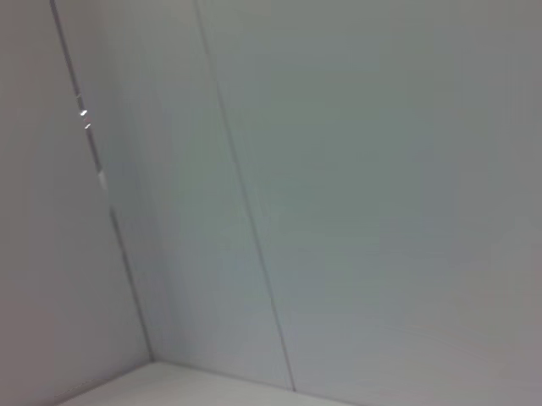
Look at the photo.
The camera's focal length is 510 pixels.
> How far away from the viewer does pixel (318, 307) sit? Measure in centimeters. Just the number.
59.7
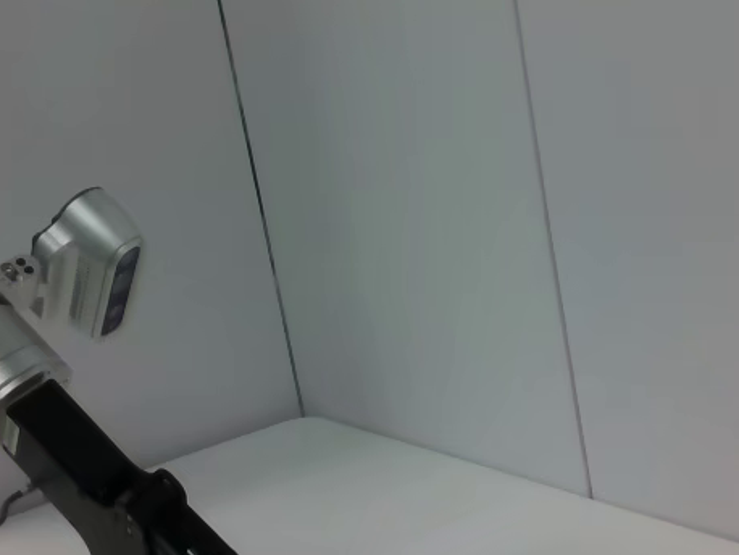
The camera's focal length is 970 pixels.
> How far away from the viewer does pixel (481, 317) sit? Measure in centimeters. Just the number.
68.4
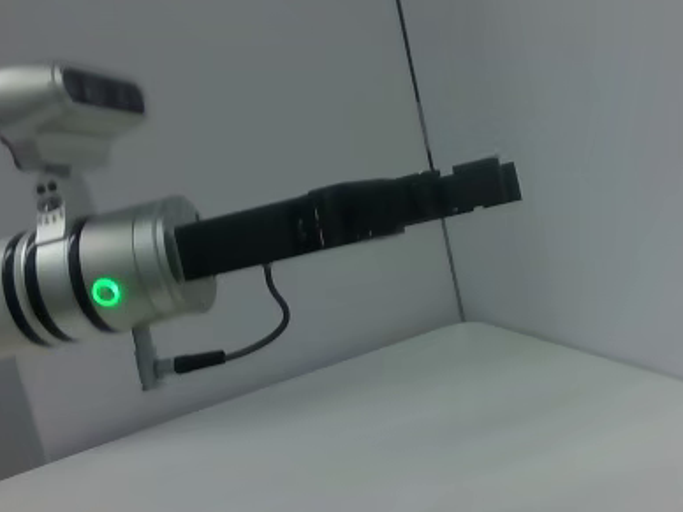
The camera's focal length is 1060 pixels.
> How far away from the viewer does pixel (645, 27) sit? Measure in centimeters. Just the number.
62.9
